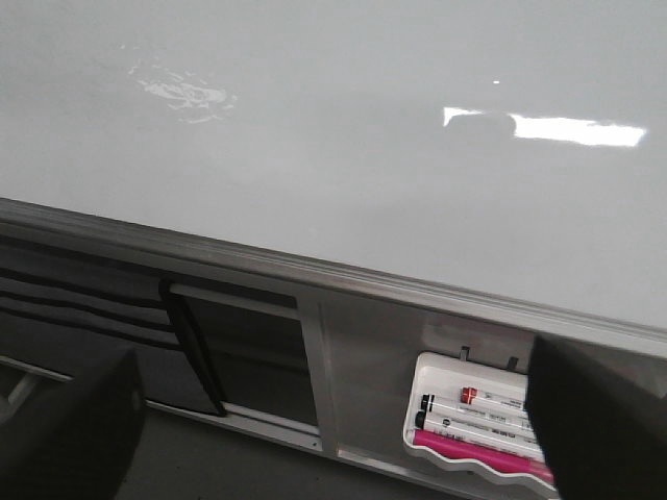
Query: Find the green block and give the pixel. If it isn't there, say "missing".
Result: missing
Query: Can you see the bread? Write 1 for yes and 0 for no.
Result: 0
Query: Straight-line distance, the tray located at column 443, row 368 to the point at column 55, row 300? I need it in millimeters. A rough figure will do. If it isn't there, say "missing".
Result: 423
